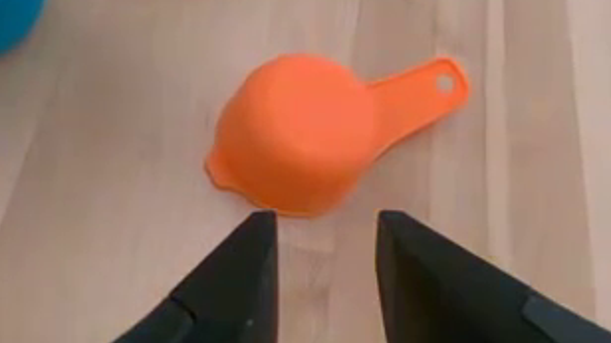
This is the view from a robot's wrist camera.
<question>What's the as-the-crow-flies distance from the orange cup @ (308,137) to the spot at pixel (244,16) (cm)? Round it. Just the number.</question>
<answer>10</answer>
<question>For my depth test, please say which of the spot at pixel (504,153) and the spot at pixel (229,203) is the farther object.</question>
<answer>spot at pixel (504,153)</answer>
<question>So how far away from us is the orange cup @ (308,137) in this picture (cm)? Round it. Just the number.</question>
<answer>27</answer>
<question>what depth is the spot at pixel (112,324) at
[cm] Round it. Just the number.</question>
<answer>26</answer>
